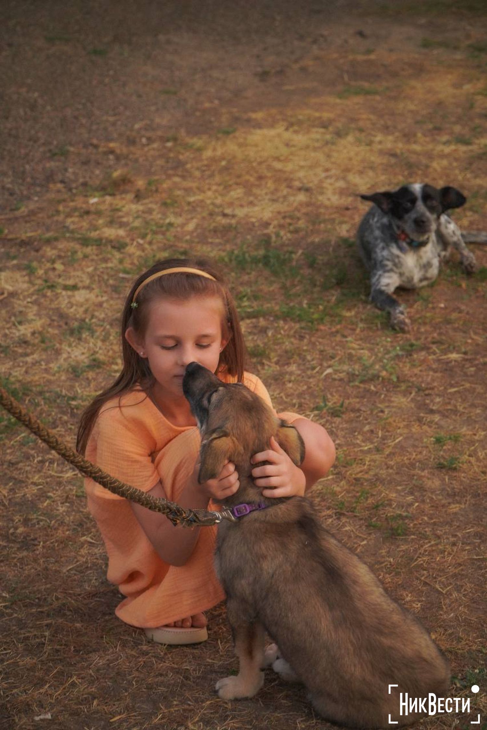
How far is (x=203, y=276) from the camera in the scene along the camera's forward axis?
3855 mm

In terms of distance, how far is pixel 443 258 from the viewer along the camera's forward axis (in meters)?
7.94

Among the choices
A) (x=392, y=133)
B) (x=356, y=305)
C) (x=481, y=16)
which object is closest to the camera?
(x=356, y=305)

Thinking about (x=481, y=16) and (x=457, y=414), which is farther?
(x=481, y=16)

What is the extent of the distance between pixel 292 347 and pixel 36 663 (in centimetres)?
352

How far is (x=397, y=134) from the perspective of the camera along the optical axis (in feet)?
35.9

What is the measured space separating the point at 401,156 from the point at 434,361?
4.72 metres

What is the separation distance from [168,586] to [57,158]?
7.93m

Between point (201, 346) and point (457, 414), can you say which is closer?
point (201, 346)

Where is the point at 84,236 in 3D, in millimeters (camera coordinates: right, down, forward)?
(-1664, -1351, 8445)

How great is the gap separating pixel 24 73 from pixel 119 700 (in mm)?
12052

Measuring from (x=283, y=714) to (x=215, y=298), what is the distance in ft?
6.07

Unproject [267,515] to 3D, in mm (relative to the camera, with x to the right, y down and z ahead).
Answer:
(97, 611, 3275)

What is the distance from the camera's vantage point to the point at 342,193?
368 inches

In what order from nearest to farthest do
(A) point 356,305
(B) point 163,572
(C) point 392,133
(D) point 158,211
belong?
1. (B) point 163,572
2. (A) point 356,305
3. (D) point 158,211
4. (C) point 392,133

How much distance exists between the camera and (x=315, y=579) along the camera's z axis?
10.3ft

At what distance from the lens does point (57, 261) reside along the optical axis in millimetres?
7973

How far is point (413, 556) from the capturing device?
4.29 m

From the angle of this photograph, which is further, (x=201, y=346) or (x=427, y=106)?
(x=427, y=106)

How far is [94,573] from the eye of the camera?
4.36 m

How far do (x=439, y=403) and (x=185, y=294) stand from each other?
2666 mm

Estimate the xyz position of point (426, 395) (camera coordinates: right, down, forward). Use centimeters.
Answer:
(133, 22, 587)

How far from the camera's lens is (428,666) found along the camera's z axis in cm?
302
